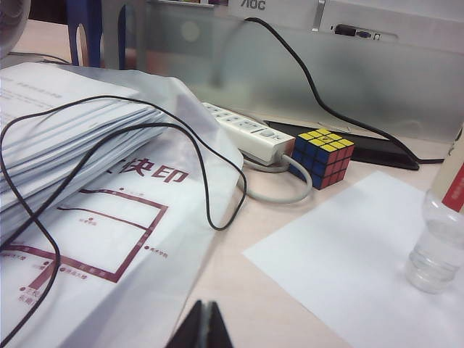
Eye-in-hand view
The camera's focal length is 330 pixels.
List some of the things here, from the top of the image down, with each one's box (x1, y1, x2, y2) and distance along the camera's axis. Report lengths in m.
1. stack of papers: [0, 63, 165, 239]; 0.289 m
2. white paper sheet: [0, 63, 137, 126]; 0.402 m
3. white plastic bag: [1, 67, 242, 347]; 0.279 m
4. white power strip: [202, 102, 295, 166]; 0.449 m
5. black monitor stand: [266, 121, 419, 170]; 0.553 m
6. rubik's cube: [289, 129, 355, 189]; 0.419 m
7. clear plastic bottle: [405, 130, 464, 294]; 0.292 m
8. white paper sheet: [244, 172, 464, 348]; 0.332 m

